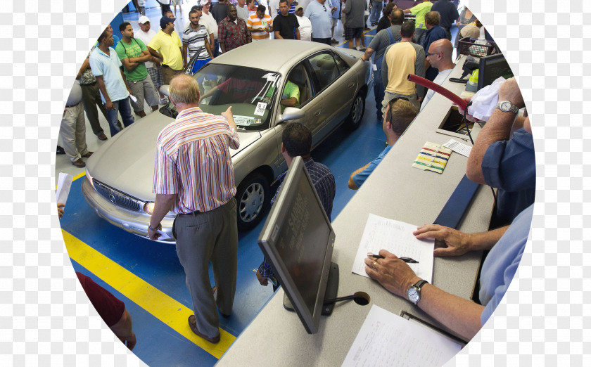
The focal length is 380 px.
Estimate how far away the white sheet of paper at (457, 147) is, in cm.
321.3
